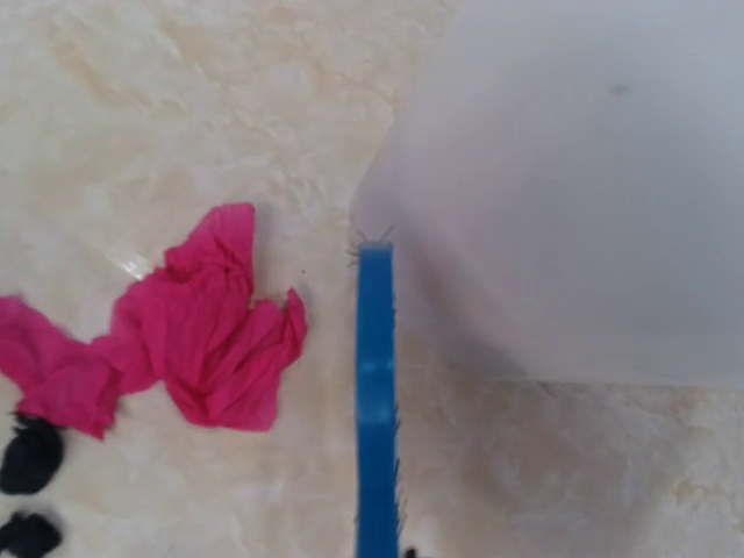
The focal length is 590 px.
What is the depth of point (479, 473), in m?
0.299
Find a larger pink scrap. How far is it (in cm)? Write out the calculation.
Pixel: (187, 330)
Endpoints: (20, 411), (298, 295)
Span in pixels = √((298 - 20)² + (411 - 295)²) = 301 px
True span ≈ 13.3 cm
Depth = focal length × true span / span in pixels = 590 × 13.3 / 301 = 26.1 cm
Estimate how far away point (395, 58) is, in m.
0.339
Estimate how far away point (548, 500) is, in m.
0.310
